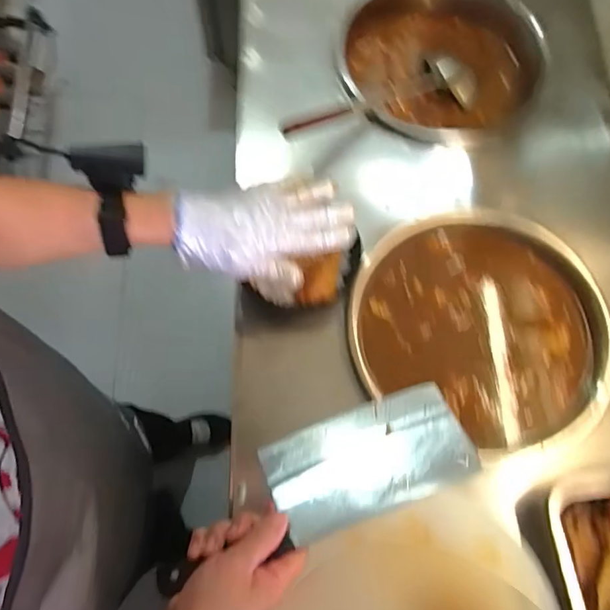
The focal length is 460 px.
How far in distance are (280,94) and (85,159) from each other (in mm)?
413

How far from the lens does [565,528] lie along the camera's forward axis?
538 mm

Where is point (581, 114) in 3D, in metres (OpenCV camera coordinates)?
(0.548, -0.378, 0.936)

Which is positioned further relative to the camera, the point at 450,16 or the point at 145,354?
the point at 145,354

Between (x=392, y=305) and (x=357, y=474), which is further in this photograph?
(x=392, y=305)

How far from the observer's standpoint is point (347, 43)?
84.6 centimetres

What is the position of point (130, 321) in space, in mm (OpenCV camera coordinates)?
(-456, 43, 1169)

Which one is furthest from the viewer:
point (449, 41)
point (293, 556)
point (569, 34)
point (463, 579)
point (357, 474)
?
point (569, 34)

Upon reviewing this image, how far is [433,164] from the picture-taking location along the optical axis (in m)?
0.754

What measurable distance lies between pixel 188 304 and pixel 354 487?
0.888 metres

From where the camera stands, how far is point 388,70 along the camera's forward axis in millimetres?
836

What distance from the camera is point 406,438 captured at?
0.439 metres

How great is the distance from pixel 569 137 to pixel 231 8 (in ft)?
4.238

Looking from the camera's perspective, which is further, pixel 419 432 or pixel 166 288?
pixel 166 288

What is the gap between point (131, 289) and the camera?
1174mm

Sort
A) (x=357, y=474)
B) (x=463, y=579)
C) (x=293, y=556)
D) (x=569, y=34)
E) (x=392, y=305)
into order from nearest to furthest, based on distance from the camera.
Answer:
(x=293, y=556) < (x=357, y=474) < (x=463, y=579) < (x=392, y=305) < (x=569, y=34)

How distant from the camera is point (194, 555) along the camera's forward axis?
372 millimetres

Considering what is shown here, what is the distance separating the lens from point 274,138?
0.749 metres

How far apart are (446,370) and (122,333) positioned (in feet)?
2.820

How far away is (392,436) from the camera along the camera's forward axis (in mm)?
440

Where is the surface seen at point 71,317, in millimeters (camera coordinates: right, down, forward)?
(-580, 33, 1113)

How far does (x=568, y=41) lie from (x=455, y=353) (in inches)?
28.65

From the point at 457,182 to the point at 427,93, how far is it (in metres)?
0.187
